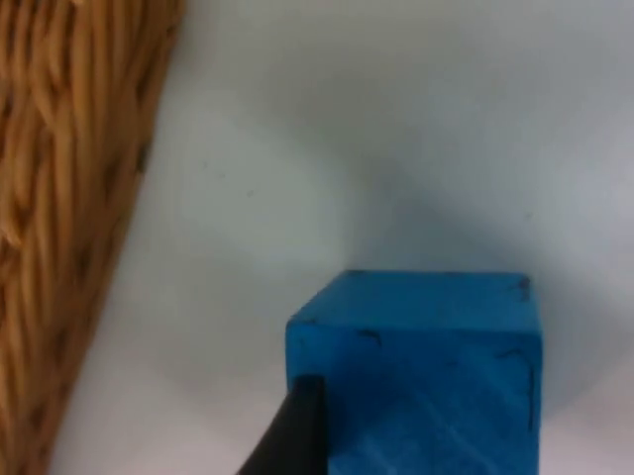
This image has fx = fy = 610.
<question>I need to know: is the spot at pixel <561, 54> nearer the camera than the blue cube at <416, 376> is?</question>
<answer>No</answer>
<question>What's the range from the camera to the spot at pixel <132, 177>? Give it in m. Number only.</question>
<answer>0.164</answer>
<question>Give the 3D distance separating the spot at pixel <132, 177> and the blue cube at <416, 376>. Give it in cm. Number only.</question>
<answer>9.6</answer>
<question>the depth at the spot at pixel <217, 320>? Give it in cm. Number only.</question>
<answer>17.3</answer>
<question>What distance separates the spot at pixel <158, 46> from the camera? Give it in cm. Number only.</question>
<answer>15.2</answer>
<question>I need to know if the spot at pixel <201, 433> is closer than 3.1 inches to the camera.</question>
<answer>No</answer>
